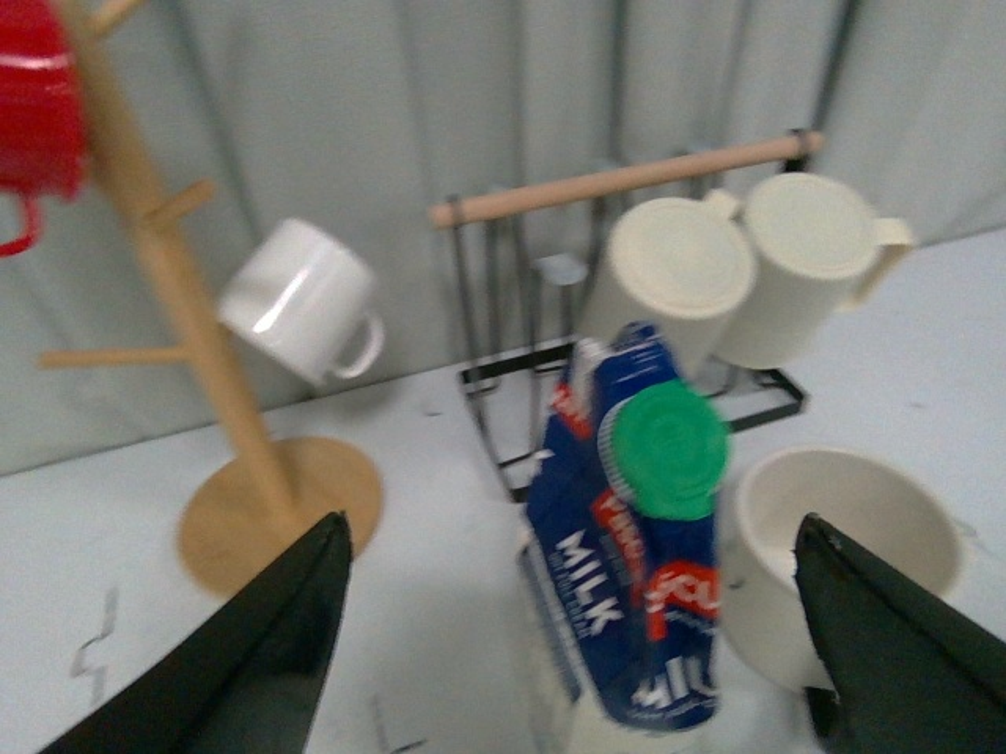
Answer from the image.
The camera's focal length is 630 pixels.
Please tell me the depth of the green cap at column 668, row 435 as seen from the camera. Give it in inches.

6.0 in

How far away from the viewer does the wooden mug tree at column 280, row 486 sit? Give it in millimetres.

374 mm

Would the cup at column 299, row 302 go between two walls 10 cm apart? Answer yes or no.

Yes

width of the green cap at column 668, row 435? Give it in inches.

1.1 in

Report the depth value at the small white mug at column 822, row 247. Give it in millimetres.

327 mm

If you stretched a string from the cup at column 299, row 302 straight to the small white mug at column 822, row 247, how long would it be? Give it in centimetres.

27.0 cm

